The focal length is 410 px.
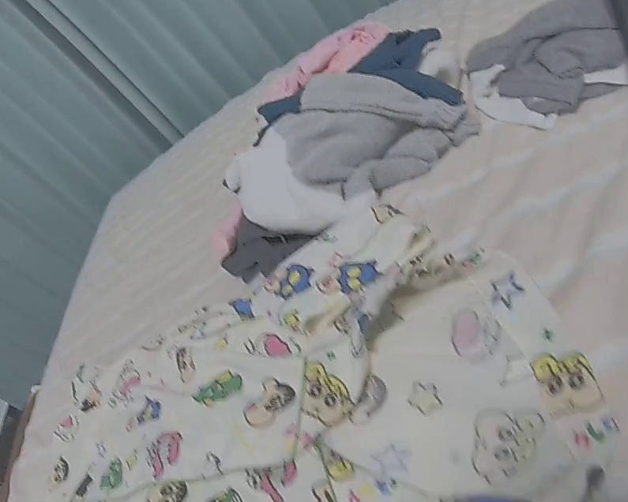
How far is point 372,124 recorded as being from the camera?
17.57 inches

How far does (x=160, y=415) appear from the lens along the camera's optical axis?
1.266 feet

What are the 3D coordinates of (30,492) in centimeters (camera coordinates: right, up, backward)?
(-42.8, -33.1, -44.8)

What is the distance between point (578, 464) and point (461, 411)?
0.259ft

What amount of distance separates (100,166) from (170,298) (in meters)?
1.048

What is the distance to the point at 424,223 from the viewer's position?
15.19 inches

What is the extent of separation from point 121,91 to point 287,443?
1.315 meters

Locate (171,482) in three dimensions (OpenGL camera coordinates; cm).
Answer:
(-12.9, -20.0, -30.9)

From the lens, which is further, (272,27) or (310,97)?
(272,27)

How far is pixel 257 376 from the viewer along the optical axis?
1.138 ft

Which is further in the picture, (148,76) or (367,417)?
(148,76)

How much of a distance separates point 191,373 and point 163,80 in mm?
1171

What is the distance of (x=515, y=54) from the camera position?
447 mm

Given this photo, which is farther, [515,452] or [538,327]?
[538,327]

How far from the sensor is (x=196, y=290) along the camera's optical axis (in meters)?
0.530

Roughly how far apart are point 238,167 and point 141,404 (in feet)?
0.977

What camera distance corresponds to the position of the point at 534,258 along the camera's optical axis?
0.295 m

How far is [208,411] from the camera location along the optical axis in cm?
35.1

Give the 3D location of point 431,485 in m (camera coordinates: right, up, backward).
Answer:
(0.074, -0.136, -0.213)

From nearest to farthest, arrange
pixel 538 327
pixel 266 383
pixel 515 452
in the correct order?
pixel 515 452 → pixel 538 327 → pixel 266 383

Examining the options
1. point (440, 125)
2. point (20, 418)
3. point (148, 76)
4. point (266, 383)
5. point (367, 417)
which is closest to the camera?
point (367, 417)

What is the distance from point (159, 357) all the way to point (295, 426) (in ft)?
0.785

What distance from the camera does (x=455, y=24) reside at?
71.5cm
